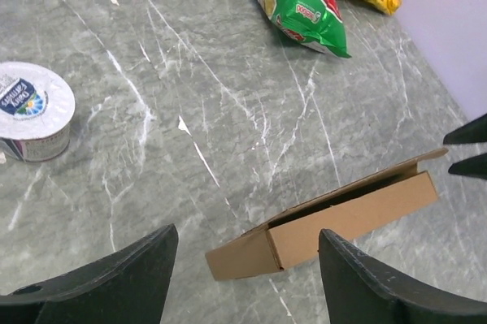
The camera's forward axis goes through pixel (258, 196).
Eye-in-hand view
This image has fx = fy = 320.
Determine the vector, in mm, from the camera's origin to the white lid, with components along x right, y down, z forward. -180, -80, 255
